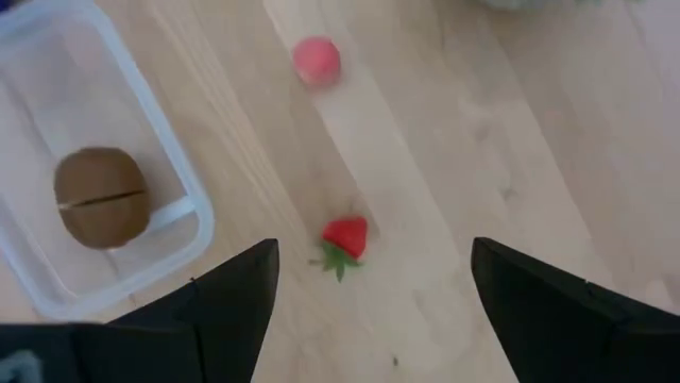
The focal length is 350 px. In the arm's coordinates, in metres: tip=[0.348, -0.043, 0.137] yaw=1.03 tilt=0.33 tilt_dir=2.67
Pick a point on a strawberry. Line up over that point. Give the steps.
Strawberry: at (345, 239)
Where the gripper would land: (360, 212)
Offset right in the image ≈ -0.011 m
Offset up in the image ≈ -0.017 m
Image right, in the arm's axes = (cos(yaw), sin(yaw)) = (cos(1.03), sin(1.03)) = (0.515, 0.857)
Image up, in the arm's axes = (-sin(yaw), cos(yaw)) = (-0.857, 0.515)
Move = offset right × image right + offset up × image up = -0.011 × (0.515, 0.857) + (-0.017) × (-0.857, 0.515) = (0.009, -0.018) m
Goal = tip + move = (0.348, -0.043) + (0.009, -0.018) = (0.357, -0.061) m
Length of the move = √(0.009² + (-0.018)²) = 0.02012 m
Lined up already (within 0.02 m)? 0.02012 ≥ 0.02, so no
